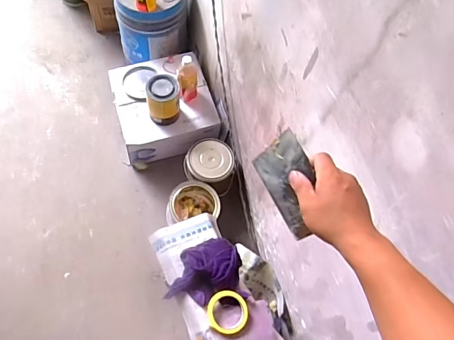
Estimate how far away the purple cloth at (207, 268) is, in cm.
96.7
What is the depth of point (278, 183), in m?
0.505
